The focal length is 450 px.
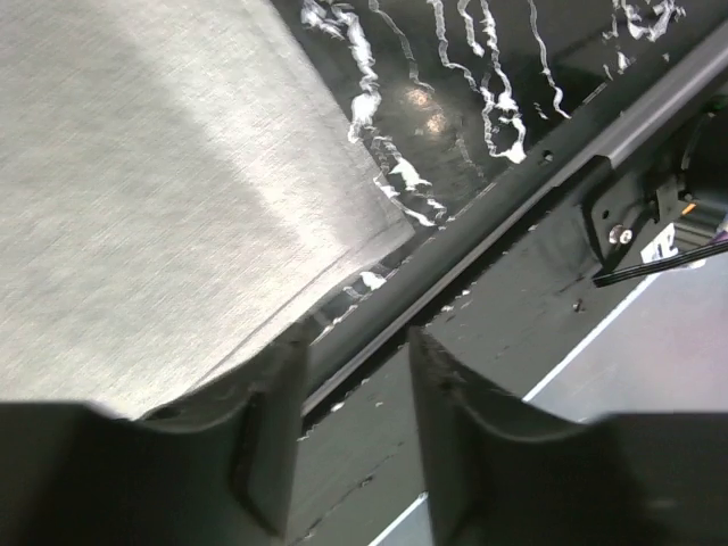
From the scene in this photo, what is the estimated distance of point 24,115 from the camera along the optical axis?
0.145m

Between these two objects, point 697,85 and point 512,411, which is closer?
point 512,411

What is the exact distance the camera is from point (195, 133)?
0.557ft

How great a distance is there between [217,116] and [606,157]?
233mm

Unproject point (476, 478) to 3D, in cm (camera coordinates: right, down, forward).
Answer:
(1.6, 2.9, 6.4)

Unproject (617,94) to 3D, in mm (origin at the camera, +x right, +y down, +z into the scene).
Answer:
(156, -113, 273)

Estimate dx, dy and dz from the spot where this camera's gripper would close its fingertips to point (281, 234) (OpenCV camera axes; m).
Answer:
(-0.036, -0.038, 0.052)

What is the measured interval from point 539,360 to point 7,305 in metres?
0.309

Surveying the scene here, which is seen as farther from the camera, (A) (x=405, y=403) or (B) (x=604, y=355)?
(B) (x=604, y=355)

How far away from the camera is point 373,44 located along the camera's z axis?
0.187 m

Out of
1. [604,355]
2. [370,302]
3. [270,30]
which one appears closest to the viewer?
[270,30]

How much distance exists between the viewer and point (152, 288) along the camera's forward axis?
185 millimetres

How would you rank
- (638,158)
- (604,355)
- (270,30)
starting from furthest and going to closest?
(604,355) → (638,158) → (270,30)

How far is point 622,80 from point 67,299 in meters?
0.317

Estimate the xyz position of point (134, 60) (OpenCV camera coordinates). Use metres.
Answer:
(-0.081, -0.075, 0.153)

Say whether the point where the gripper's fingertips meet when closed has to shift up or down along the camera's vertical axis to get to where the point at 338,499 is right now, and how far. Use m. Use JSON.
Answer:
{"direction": "down", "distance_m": 0.124}

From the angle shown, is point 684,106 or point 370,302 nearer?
point 370,302

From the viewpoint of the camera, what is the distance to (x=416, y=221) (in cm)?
23.1

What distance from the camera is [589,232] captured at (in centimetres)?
28.5

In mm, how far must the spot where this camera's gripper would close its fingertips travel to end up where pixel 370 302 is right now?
90

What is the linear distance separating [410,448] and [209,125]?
23.0cm

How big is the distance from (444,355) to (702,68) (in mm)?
300

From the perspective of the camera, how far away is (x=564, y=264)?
0.964 feet

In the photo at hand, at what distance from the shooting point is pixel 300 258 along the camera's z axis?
0.210 metres

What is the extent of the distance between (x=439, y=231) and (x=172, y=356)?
0.483 ft

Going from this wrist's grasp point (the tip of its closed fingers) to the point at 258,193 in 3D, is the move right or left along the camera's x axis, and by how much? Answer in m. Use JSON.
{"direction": "left", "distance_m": 0.044}

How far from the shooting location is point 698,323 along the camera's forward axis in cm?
42.5
